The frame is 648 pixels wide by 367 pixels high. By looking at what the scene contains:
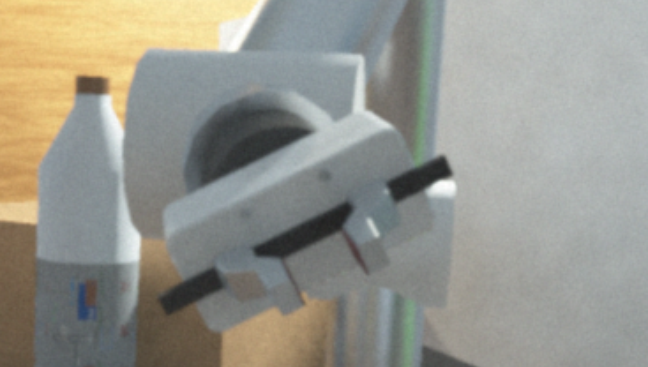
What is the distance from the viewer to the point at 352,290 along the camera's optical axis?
799mm

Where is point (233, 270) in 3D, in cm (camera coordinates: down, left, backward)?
(3.2, 3.3, -34.7)

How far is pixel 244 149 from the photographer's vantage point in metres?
0.409

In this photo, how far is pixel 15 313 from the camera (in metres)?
0.951

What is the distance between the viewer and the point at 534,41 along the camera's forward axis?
4.114ft

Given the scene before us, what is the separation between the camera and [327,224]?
0.368 meters

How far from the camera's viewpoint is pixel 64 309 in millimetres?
783

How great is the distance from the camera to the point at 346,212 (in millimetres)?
368

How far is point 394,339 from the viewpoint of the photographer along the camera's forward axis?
79.7 centimetres

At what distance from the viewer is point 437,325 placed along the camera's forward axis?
1431 millimetres

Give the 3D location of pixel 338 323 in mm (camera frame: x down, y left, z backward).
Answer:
(120, -12, -810)
